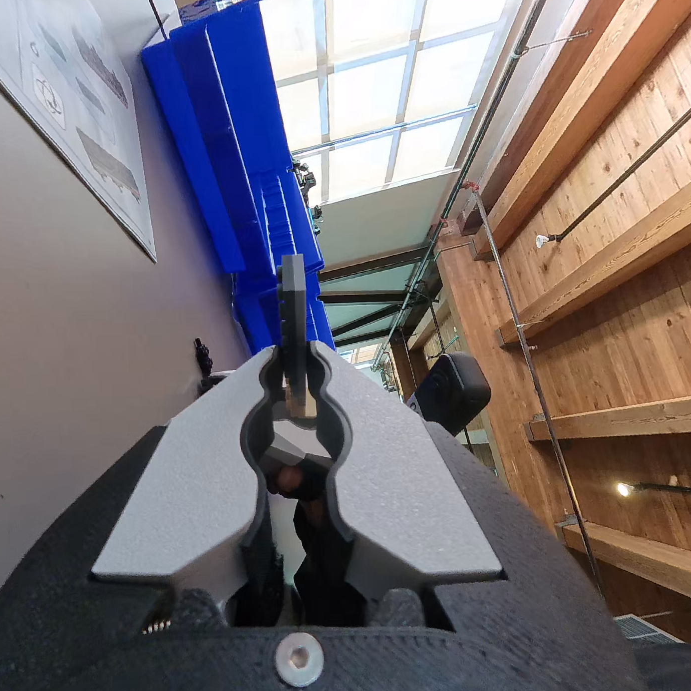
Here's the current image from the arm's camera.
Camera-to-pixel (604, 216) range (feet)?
Pixel (604, 216) sits about 12.5 feet away.
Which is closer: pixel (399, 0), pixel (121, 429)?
Pixel (121, 429) is closest.
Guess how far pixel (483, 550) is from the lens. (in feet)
It's about 0.2 feet away.
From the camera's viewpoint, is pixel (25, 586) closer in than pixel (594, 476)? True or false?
True.
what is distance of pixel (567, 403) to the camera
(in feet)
I'd estimate 15.4 feet.
